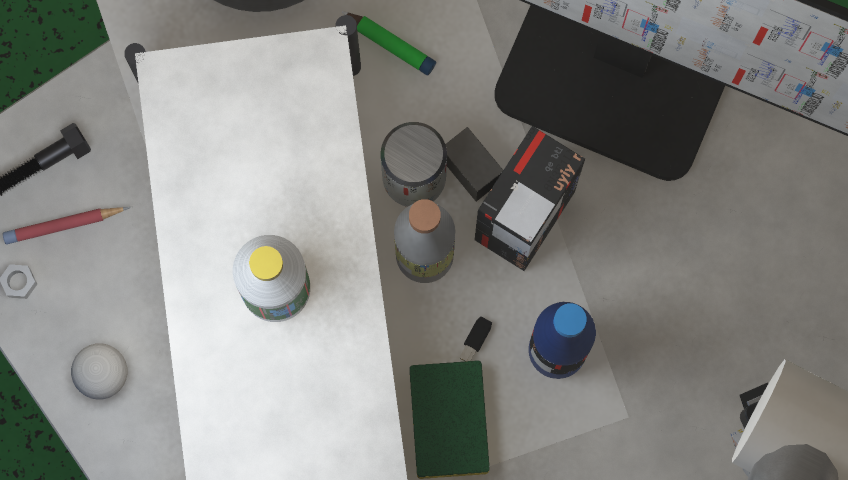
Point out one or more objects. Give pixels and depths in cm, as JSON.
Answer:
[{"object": "ball", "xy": [99, 371], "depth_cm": 250.9}, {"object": "plug", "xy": [476, 338], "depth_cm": 255.6}]

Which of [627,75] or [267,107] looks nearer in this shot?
[267,107]

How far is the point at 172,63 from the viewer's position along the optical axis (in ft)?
8.02

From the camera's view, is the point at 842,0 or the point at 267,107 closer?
the point at 267,107

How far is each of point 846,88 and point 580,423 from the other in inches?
18.63

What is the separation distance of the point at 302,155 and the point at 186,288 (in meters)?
0.17

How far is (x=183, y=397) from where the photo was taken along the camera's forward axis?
238.9cm

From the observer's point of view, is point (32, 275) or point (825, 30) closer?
point (825, 30)

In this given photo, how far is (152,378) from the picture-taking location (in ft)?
8.41

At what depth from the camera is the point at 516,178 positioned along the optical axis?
241.7 cm

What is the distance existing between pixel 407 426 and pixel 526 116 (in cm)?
34.4

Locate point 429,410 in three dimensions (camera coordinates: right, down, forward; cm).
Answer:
(0.6, 17.2, 252.5)

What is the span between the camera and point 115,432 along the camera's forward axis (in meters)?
2.56

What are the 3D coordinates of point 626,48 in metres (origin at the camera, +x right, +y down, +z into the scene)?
(0.204, -0.193, 2.522)

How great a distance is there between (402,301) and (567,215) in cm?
19.3

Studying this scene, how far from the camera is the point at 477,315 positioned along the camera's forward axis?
2574 millimetres

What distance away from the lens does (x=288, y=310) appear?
7.702 feet

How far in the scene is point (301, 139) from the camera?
243.0 centimetres
